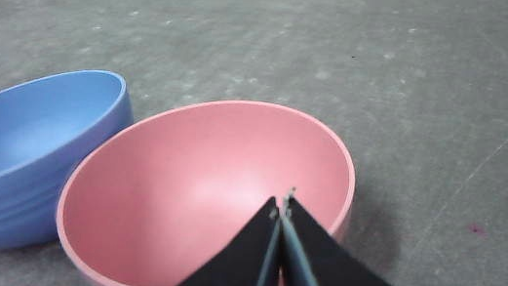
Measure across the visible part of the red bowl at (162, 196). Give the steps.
Real size ≈ 14.5 cm
Edges: (58, 233), (344, 147)
Size in pixels = √((344 − 58)² + (233 − 147)²) = 299 px
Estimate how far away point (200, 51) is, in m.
0.547
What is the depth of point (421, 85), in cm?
44.0
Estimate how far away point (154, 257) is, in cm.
25.7
